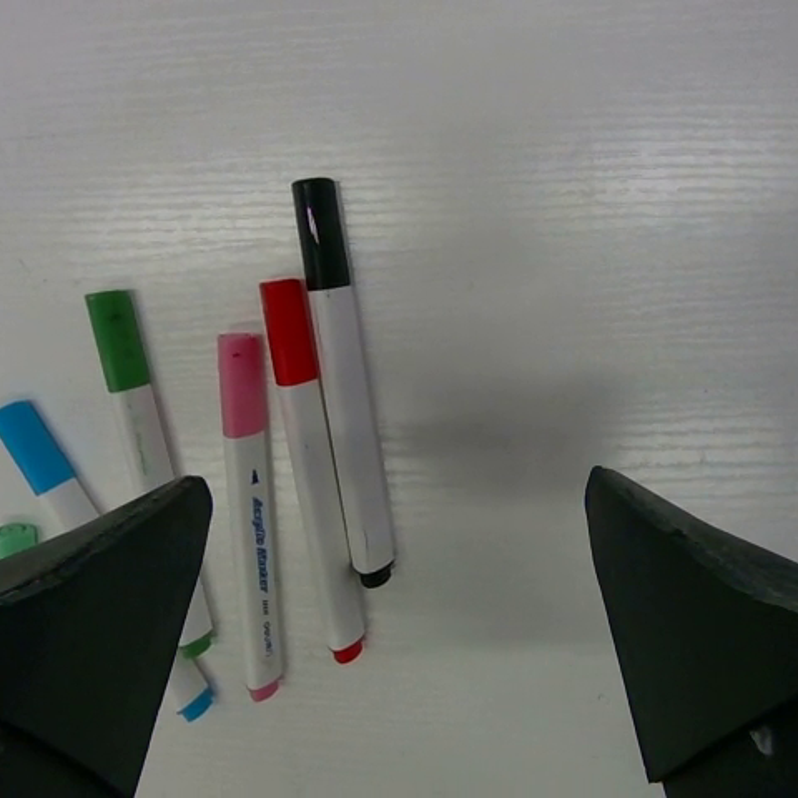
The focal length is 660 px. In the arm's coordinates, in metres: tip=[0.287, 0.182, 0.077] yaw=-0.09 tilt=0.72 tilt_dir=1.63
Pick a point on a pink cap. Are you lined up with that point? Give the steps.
Pink cap: pixel (243, 389)
Spot straight below the gripper: (425, 437)
Error right in the picture ≈ -0.054 m
Error up in the picture ≈ 0.015 m
Picture right, in the arm's axes = (cos(yaw), sin(yaw)) = (cos(-0.09), sin(-0.09)) = (0.996, -0.090)
Picture up, in the arm's axes = (-sin(yaw), cos(yaw)) = (0.090, 0.996)
Move = error right · picture right + error up · picture up = -0.054 · (0.996, -0.090) + 0.015 · (0.090, 0.996) = (-0.052, 0.020) m
New position = tip + move = (0.287, 0.182) + (-0.052, 0.020) = (0.235, 0.202) m
Length of the move = √((-0.052)² + 0.020²) = 0.056 m
Lined up (within 0.02 m)? 0.056 ≥ 0.02, so no
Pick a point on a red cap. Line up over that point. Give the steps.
Red cap: pixel (285, 298)
Spot straight below the gripper: (425, 437)
Error right in the picture ≈ -0.039 m
Error up in the picture ≈ 0.043 m
Picture right, in the arm's axes = (cos(yaw), sin(yaw)) = (cos(-0.09), sin(-0.09)) = (0.996, -0.090)
Picture up, in the arm's axes = (-sin(yaw), cos(yaw)) = (0.090, 0.996)
Move = error right · picture right + error up · picture up = -0.039 · (0.996, -0.090) + 0.043 · (0.090, 0.996) = (-0.035, 0.046) m
New position = tip + move = (0.287, 0.182) + (-0.035, 0.046) = (0.252, 0.228) m
Length of the move = √((-0.035)² + 0.046²) = 0.058 m
Already lined up (within 0.02 m)? 0.058 ≥ 0.02, so no
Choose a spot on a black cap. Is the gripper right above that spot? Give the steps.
Black cap: pixel (318, 208)
Spot straight below the gripper: (425, 437)
Error right in the picture ≈ -0.027 m
Error up in the picture ≈ 0.068 m
Picture right, in the arm's axes = (cos(yaw), sin(yaw)) = (cos(-0.09), sin(-0.09)) = (0.996, -0.090)
Picture up, in the arm's axes = (-sin(yaw), cos(yaw)) = (0.090, 0.996)
Move = error right · picture right + error up · picture up = -0.027 · (0.996, -0.090) + 0.068 · (0.090, 0.996) = (-0.021, 0.070) m
New position = tip + move = (0.287, 0.182) + (-0.021, 0.070) = (0.266, 0.252) m
Length of the move = √((-0.021)² + 0.070²) = 0.073 m
Lined up (within 0.02 m)? 0.073 ≥ 0.02, so no
